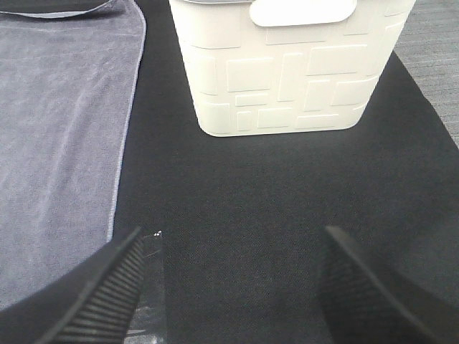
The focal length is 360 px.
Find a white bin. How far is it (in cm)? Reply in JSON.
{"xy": [297, 71], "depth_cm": 37.4}
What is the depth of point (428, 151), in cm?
44.4
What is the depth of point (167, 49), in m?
0.577
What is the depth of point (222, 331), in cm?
32.3
